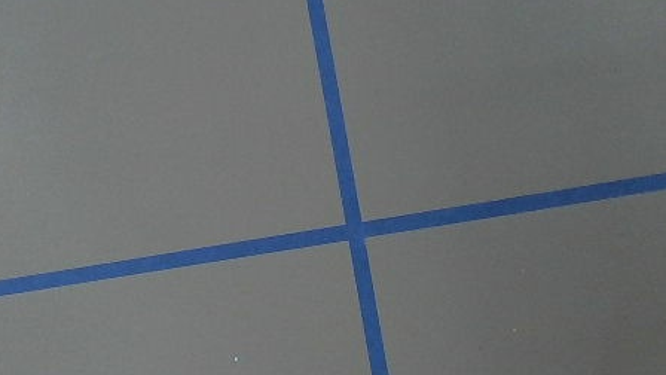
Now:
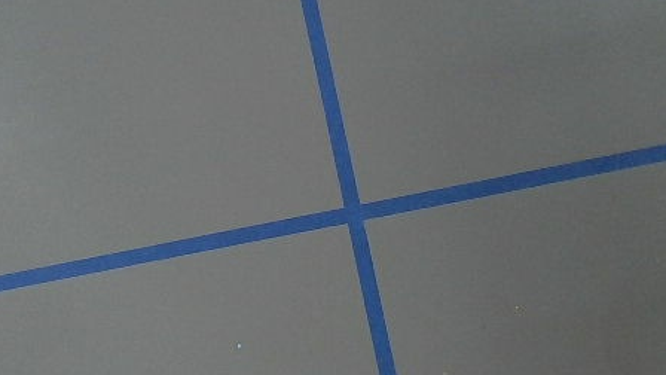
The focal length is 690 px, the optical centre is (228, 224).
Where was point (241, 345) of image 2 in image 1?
[238, 359]
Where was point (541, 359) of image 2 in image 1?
out of view
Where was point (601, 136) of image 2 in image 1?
[606, 161]
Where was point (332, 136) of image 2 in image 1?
[336, 151]
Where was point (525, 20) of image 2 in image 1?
[535, 40]
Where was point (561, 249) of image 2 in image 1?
[560, 273]
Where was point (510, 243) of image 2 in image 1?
[510, 265]
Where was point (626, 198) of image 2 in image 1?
[628, 225]
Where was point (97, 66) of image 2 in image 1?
[100, 71]
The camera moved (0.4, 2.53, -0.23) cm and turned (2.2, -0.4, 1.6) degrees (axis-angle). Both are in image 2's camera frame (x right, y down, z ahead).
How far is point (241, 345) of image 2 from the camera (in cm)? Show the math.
Match in image 1: (238, 359)
Lens distortion: small
With the camera's turn undone = (238, 359) rotated by (-2.2, 0.4, -1.6) degrees = (247, 386)
Parallax in y = 386 - 345 = 41 px
Pixels from centre = 386 - 224 = 162 px
Depth = (focal length * move down - pixels from centre * move ahead) / parallax = (690 * 2.53 - 162 * (-0.23)) / 41 = (1745.7 - (-37.26)) / 41 = 1782.96 / 41 = 43.5 cm
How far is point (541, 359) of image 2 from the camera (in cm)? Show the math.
Match in image 1: out of view, so can't triangulate
Depth ≈ 42.1 cm
